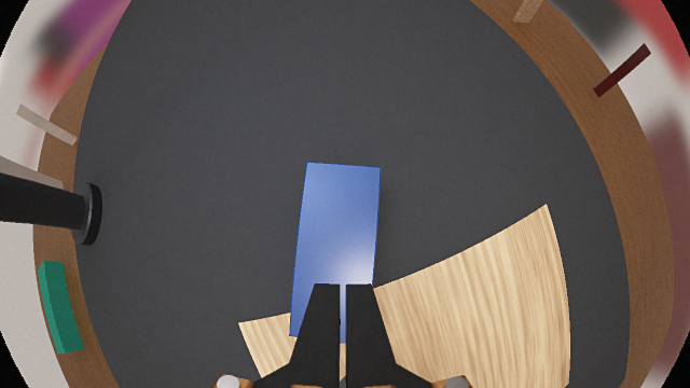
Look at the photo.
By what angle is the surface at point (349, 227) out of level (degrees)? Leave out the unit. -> 0
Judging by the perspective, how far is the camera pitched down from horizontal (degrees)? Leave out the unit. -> 77
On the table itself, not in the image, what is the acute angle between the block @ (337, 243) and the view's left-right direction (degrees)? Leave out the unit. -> 85
